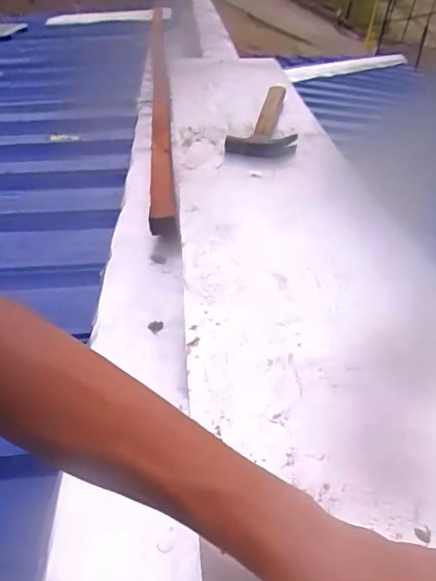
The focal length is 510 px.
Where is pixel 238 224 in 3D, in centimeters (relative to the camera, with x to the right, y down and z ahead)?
(2.7, -8.9, 67.8)

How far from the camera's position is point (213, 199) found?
0.733m

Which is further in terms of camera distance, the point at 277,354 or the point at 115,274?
the point at 115,274

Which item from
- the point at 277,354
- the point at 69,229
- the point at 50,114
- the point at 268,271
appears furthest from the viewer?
the point at 50,114

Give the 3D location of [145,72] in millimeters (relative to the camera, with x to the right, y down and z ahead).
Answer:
(-316, -956, 2201)

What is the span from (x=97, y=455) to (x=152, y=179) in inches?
42.93

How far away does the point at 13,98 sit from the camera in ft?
7.652

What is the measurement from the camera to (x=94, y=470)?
0.988 ft

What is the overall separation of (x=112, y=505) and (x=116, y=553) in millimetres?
58

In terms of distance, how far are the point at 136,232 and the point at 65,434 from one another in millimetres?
949

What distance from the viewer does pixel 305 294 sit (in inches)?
22.08

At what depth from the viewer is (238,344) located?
0.492m

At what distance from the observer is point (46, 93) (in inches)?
90.89

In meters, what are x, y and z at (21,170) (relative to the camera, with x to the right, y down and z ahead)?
(-0.619, -0.380, 1.601)

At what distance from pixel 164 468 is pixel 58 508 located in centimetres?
47.9

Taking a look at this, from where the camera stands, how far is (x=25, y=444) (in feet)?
0.986

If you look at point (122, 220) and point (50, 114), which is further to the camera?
point (50, 114)

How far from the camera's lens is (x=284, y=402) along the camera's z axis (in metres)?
0.440

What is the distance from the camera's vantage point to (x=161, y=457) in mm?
288

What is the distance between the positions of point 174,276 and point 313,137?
0.399 meters

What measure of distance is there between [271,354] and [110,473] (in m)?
0.224

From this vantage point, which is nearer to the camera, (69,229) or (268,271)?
(268,271)

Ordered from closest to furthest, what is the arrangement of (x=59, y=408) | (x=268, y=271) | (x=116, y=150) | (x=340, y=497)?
(x=59, y=408)
(x=340, y=497)
(x=268, y=271)
(x=116, y=150)
